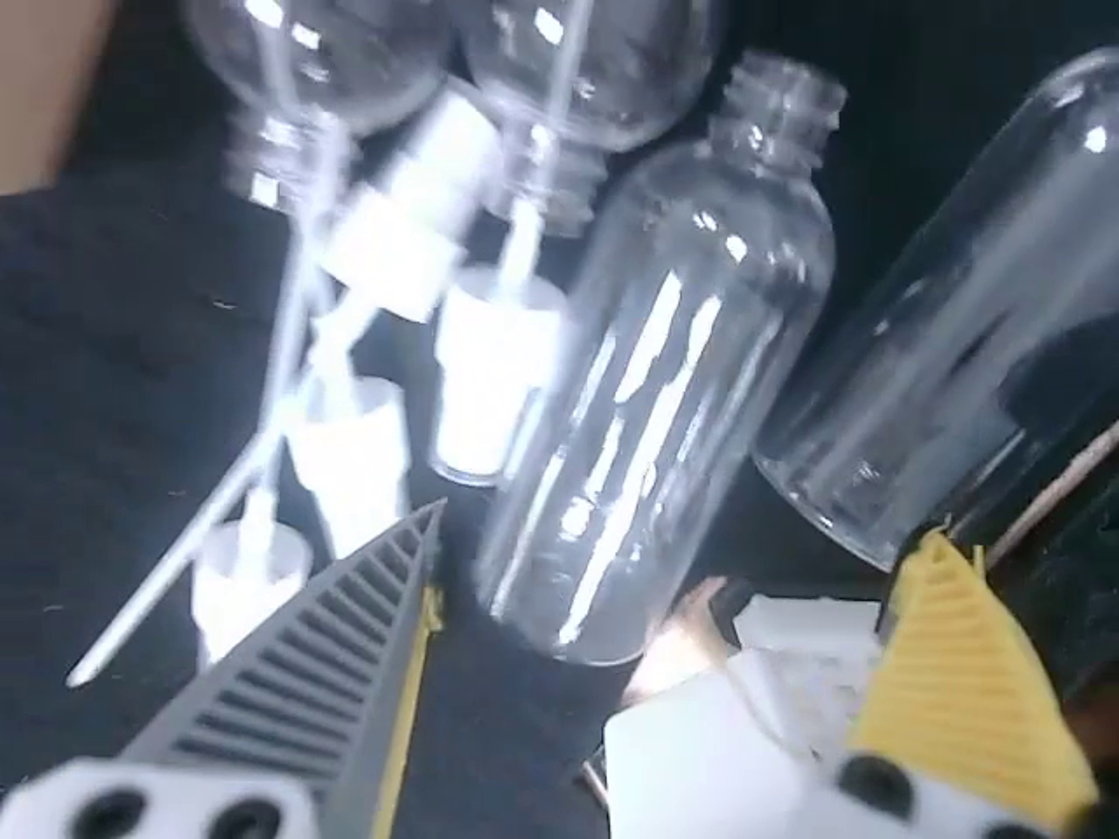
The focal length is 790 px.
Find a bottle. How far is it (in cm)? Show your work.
Pixel: (705, 278)
Opposite edges: (523, 639), (809, 68)
Span in pixels = sqrt((809 - 523)**2 + (639 - 68)**2) = 639 px
Physical span ~ 11.9 cm
Depth = focal length * physical span / span in pixels = 790 * 11.9 / 639 = 14.7 cm
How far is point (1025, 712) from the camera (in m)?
0.088
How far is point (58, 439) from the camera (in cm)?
19.4
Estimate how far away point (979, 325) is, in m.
0.152
